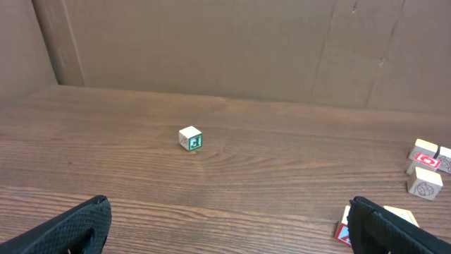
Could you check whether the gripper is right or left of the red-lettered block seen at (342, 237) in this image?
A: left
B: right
A

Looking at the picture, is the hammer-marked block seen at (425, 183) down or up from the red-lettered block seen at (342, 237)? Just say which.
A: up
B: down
A

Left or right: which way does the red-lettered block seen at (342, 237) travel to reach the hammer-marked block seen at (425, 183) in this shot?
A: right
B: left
A

